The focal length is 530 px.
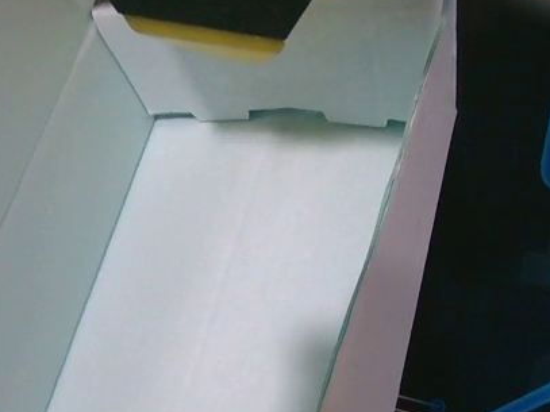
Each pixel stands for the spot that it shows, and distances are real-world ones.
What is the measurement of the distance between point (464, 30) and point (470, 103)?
0.229 ft

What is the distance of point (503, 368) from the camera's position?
54.7 centimetres

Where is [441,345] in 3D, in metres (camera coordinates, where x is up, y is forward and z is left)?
(-0.155, 0.572, -0.185)

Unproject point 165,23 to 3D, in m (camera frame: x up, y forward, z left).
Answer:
(0.039, 0.117, 0.023)

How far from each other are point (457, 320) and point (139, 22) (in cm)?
52.5

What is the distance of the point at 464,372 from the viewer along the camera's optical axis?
1.855ft

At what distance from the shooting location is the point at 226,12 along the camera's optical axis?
0.368 feet

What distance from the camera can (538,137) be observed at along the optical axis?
507 mm

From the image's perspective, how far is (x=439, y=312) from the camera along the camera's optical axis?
1.864ft

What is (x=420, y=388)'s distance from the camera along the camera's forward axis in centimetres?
58.8

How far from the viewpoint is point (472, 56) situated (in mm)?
522

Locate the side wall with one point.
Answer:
(396, 272)

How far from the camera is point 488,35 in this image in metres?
0.514

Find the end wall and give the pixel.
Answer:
(320, 70)
